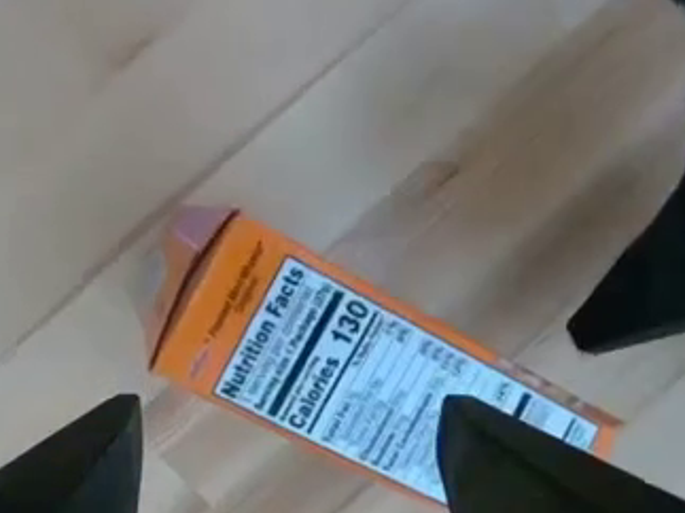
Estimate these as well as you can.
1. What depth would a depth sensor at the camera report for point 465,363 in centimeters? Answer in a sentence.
The depth is 16.8 centimetres.
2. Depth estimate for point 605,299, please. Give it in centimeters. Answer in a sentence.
It's about 22.3 centimetres away.
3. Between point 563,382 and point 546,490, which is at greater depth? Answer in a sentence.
That's point 563,382.
